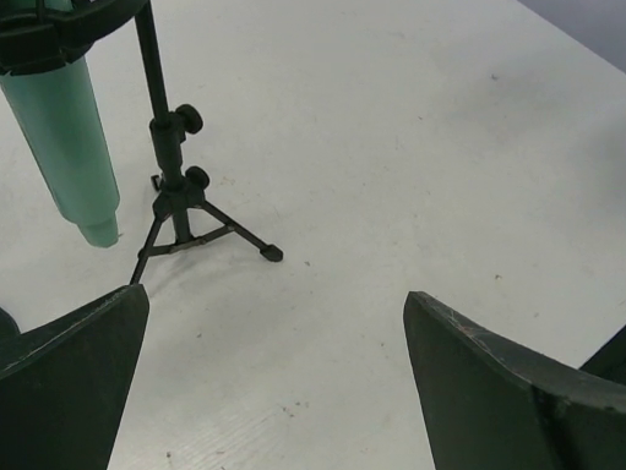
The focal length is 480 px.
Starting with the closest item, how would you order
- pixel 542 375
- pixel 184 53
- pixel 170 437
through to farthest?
1. pixel 542 375
2. pixel 170 437
3. pixel 184 53

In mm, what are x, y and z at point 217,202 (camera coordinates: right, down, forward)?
(-98, -33, 492)

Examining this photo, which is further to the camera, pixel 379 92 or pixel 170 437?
pixel 379 92

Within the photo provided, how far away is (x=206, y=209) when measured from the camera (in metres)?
0.395

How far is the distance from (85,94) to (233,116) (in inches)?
14.95

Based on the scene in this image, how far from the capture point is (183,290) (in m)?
0.434

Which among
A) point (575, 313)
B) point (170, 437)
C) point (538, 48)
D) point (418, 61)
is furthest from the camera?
point (538, 48)

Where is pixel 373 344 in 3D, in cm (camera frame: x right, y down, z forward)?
(5.3, 9.8, 43.0)

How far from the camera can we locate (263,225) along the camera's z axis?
483 millimetres

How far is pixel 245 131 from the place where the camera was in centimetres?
55.0

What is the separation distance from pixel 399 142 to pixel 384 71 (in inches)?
4.94

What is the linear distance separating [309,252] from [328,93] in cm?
23.2

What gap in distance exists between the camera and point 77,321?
0.352ft

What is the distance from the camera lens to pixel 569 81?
674 millimetres

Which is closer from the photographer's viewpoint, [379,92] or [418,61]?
[379,92]

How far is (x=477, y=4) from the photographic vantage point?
2.473 feet

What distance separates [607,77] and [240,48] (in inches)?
20.00

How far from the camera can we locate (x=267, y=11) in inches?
26.74

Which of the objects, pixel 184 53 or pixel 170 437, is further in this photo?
pixel 184 53

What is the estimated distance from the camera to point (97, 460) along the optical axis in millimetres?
112

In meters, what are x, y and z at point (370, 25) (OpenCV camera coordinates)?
(0.081, -0.298, 0.690)

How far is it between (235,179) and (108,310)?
1.315 ft

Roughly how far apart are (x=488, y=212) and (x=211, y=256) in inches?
11.76
